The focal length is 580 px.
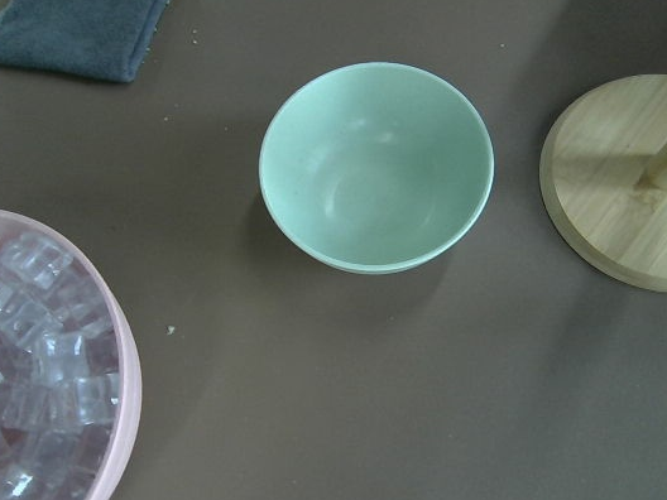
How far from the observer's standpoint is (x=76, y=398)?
274mm

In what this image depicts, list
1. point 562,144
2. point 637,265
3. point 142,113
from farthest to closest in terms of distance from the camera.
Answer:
point 142,113 > point 562,144 > point 637,265

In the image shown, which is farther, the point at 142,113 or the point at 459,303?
the point at 142,113

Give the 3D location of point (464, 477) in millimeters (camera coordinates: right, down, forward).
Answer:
(74, 129, 329)

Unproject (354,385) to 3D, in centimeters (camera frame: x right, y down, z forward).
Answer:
(1.3, 8.2, 35.1)

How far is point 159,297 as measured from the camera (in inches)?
14.95

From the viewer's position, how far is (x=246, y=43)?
44.3cm

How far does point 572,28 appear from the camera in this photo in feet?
1.397

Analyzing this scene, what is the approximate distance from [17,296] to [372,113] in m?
0.234

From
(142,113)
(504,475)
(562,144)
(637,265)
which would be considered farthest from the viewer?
(142,113)

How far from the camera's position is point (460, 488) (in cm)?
32.8

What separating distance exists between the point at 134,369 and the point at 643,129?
1.123 feet

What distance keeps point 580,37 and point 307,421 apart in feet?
1.075

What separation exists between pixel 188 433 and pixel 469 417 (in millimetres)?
167

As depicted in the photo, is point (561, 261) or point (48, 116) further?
point (48, 116)

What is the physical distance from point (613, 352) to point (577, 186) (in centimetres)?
10.5

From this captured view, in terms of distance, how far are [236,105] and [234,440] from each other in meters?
0.232

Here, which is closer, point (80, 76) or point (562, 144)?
point (562, 144)

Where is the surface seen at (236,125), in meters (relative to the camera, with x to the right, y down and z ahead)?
(-0.069, -0.089, 0.419)

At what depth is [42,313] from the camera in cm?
30.4

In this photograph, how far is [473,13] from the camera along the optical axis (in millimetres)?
437

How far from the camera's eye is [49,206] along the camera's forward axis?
16.06 inches

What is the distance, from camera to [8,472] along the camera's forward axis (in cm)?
28.4
